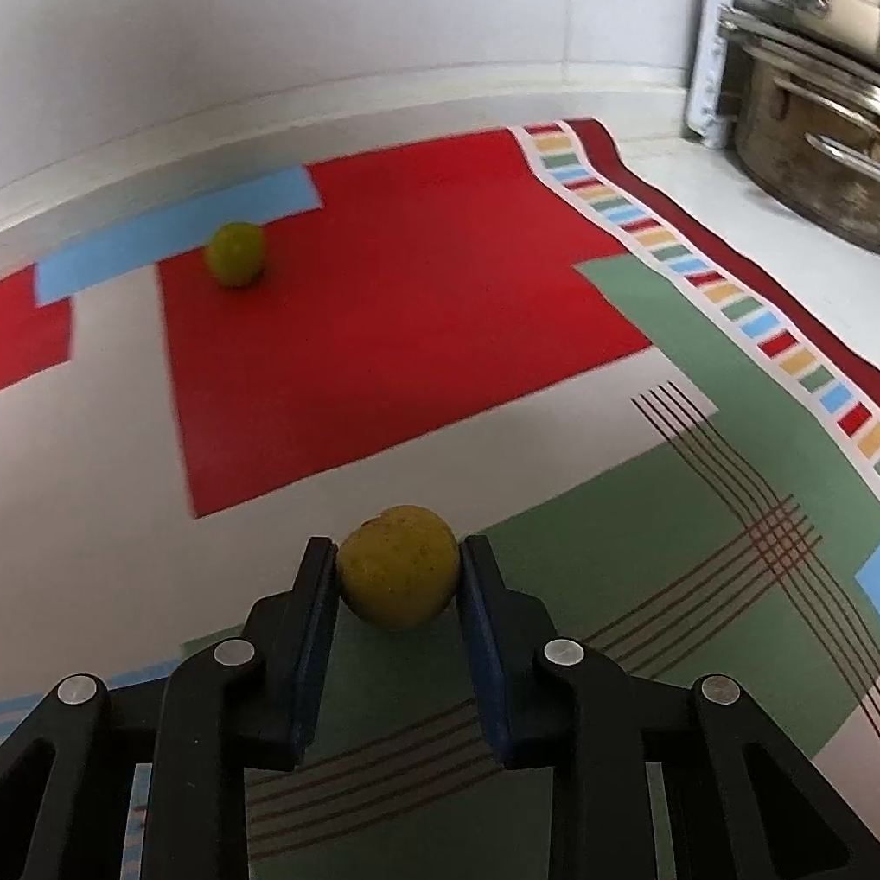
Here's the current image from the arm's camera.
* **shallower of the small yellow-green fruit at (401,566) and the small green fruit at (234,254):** the small yellow-green fruit
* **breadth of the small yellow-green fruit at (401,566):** 25 mm
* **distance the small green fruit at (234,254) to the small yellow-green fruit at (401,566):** 164 mm
